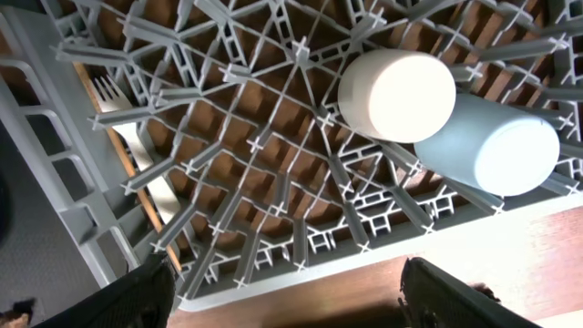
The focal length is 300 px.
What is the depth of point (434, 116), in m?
0.193
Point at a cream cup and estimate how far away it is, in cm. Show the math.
Position in the image: (395, 94)
Opposite edges: (392, 141), (401, 50)
Size in the image = sqrt((401 - 392)**2 + (141 - 50)**2) = 91 px
Actual size ~ 5.9 cm
Distance = focal length * actual size / size in the image = 300 * 5.9 / 91 = 19.5 cm
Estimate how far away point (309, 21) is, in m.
0.268
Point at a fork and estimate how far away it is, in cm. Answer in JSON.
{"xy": [137, 156], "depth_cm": 29.5}
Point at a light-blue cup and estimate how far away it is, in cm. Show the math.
Position in the image: (493, 145)
Opposite edges: (472, 187), (503, 105)
Size in the image = sqrt((503 - 472)**2 + (187 - 105)**2) = 88 px
Actual size ~ 6.2 cm
Distance = focal length * actual size / size in the image = 300 * 6.2 / 88 = 21.1 cm
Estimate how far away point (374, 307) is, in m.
0.366
